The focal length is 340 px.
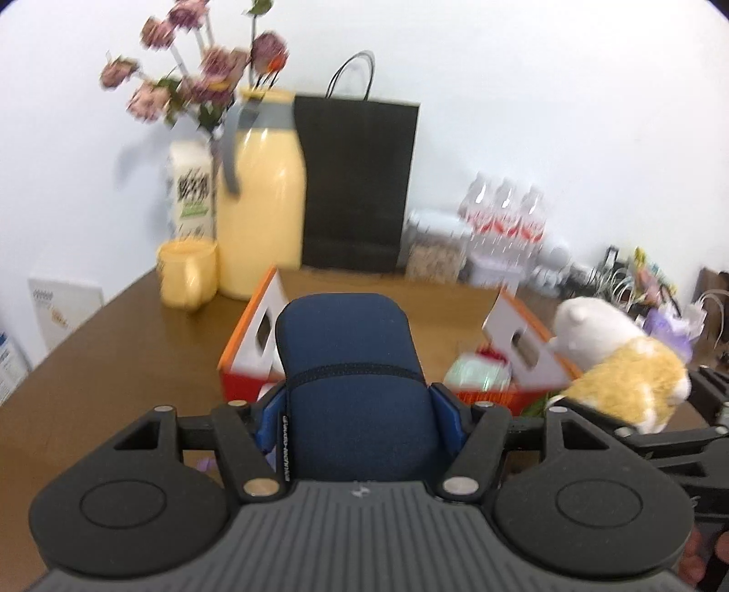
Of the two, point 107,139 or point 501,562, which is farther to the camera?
point 107,139

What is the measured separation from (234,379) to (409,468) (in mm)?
176

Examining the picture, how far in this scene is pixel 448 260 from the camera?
1.949 feet

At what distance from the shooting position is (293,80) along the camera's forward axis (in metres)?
0.573

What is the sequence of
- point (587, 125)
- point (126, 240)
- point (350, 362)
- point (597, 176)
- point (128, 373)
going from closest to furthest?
point (350, 362)
point (128, 373)
point (587, 125)
point (597, 176)
point (126, 240)

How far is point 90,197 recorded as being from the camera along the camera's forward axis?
0.666 m

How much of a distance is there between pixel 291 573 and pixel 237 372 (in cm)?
21.9

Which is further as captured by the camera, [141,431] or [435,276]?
[435,276]

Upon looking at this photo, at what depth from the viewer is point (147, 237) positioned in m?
0.719

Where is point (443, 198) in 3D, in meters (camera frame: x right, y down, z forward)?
(0.170, -0.222, 0.678)

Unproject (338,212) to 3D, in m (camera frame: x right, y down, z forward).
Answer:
(-0.042, -0.163, 0.589)

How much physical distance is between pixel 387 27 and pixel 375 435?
0.730m

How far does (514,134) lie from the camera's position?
60.6 cm

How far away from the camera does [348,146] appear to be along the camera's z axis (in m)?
0.541

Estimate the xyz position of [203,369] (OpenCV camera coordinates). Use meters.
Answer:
(-0.173, 0.071, 0.340)

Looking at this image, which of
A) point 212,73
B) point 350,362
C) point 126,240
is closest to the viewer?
point 350,362

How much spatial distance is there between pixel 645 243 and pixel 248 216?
976mm

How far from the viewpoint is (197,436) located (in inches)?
3.46

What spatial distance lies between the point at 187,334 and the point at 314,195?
328mm

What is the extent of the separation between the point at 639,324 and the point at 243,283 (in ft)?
2.660

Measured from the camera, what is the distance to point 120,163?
634mm

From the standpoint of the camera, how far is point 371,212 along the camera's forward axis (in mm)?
584
